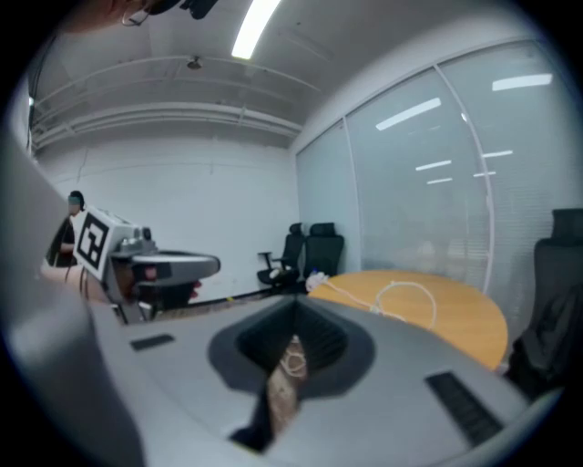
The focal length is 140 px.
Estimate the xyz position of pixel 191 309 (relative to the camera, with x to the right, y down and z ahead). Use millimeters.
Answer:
(-1491, 1148, 1552)

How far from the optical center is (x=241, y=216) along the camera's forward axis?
198.6 cm

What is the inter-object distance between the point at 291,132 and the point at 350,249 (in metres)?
2.012

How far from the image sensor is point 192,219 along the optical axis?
5.440 feet

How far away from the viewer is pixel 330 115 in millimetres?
1415

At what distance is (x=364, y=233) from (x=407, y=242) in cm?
41.4

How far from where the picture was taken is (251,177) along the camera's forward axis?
205.1cm

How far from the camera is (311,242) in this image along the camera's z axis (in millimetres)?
1684

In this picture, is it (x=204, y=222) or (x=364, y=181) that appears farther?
(x=204, y=222)

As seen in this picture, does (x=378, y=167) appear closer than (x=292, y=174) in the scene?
Yes

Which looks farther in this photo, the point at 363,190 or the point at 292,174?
the point at 292,174

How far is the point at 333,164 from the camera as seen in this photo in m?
1.511

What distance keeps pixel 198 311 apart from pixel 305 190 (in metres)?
2.386

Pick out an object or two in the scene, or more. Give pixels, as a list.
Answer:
- table [455, 315]

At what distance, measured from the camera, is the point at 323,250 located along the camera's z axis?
1542 mm

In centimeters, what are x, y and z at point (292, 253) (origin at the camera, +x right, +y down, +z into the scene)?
(-2.5, 33.1, 198.2)

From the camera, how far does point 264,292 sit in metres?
2.148

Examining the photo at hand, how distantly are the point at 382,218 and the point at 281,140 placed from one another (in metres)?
2.230
